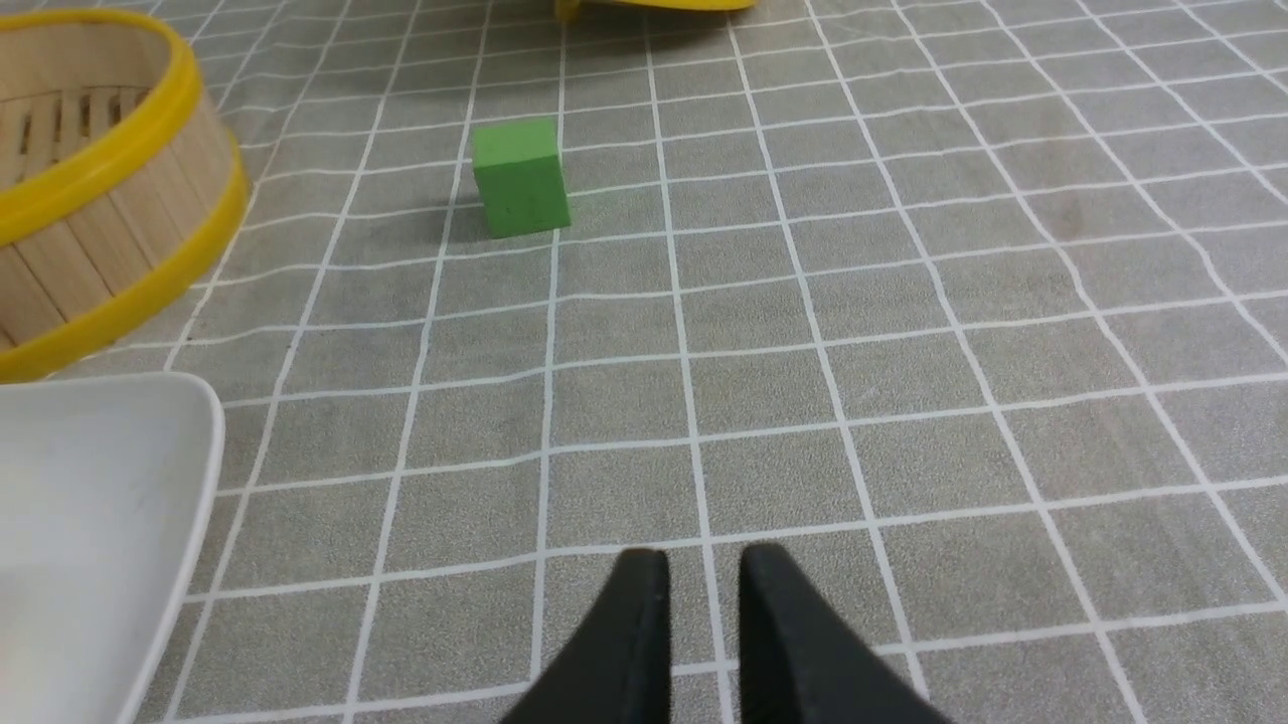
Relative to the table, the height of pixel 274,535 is 0.0 cm.
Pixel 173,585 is 2.3 cm above the table.
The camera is 22.1 cm above the table.
